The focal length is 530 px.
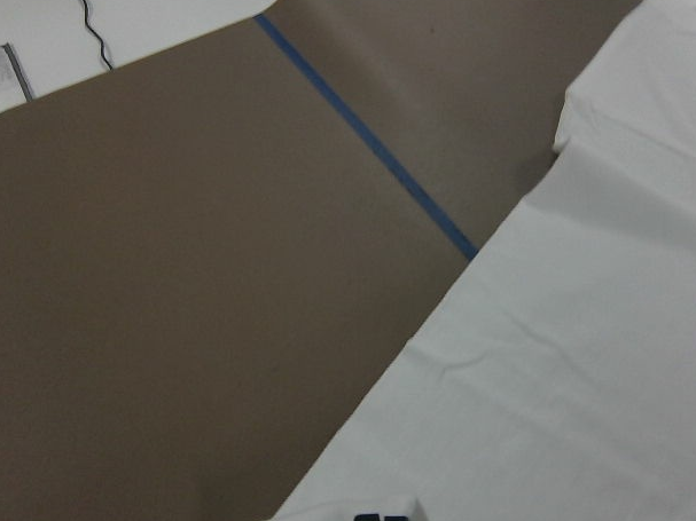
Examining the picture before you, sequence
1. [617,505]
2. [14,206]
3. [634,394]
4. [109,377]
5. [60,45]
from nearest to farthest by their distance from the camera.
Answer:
1. [617,505]
2. [634,394]
3. [109,377]
4. [14,206]
5. [60,45]

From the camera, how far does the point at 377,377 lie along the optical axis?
0.952 feet

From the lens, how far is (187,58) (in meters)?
0.443

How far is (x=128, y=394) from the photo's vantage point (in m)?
0.292

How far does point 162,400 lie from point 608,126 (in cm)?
34.7

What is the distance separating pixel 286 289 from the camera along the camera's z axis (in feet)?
1.059

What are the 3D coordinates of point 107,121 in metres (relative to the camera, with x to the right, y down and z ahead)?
(-0.184, -0.106, 0.407)

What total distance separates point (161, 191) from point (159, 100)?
9.5 cm

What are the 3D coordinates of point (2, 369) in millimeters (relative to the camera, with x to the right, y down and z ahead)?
(-197, 62, 303)

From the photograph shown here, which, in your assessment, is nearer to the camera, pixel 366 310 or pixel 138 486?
pixel 138 486

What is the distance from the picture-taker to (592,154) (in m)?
0.369

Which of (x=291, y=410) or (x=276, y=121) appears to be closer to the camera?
(x=291, y=410)

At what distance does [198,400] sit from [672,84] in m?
0.404

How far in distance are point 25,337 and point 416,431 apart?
0.232 meters

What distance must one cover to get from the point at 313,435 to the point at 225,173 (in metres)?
0.194

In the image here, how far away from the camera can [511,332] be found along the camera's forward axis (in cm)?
29.9

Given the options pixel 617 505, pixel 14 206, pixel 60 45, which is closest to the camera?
pixel 617 505

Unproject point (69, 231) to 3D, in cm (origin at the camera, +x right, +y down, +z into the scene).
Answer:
(-18.5, -1.9, 35.3)

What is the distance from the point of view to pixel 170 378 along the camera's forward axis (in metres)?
0.296

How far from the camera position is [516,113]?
15.50 inches

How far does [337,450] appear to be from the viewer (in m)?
0.267

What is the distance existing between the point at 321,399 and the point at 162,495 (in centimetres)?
9.1

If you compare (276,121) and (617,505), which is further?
(276,121)
